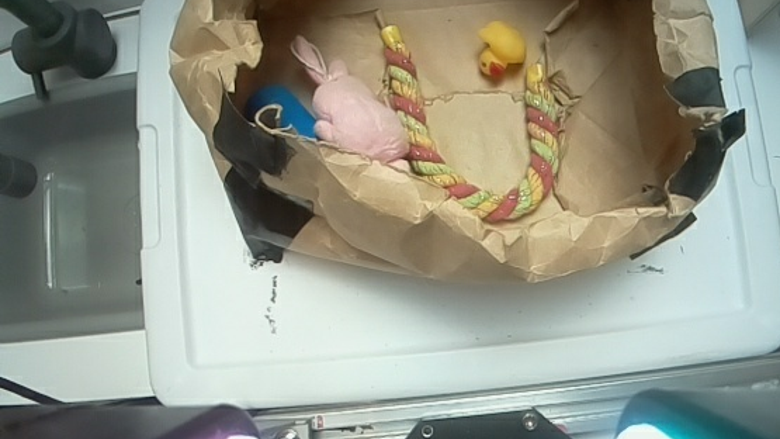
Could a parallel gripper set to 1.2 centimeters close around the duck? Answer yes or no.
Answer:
no
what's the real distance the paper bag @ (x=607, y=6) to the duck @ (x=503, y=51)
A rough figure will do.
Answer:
My estimate is 8 centimeters.
